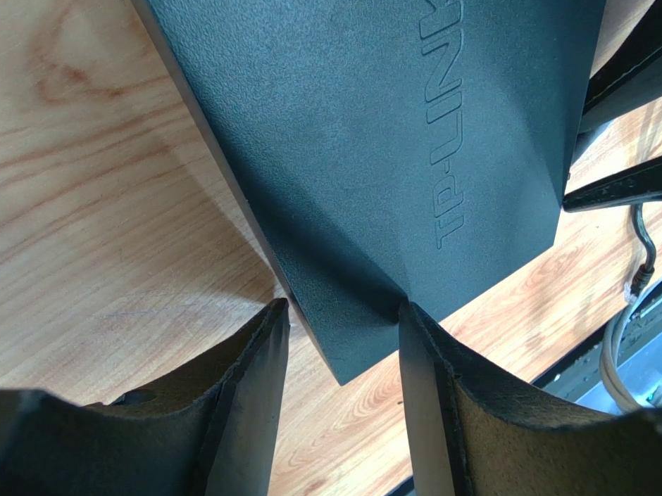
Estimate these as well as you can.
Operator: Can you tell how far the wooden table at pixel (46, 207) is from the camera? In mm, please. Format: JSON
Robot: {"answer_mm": 99}
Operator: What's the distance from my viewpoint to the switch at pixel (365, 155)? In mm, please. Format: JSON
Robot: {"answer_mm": 104}
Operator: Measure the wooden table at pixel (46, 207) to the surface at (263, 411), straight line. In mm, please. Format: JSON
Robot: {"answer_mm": 64}
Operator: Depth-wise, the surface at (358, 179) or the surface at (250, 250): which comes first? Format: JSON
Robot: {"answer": "surface at (358, 179)"}
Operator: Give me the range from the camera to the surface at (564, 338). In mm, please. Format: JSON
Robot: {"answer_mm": 349}
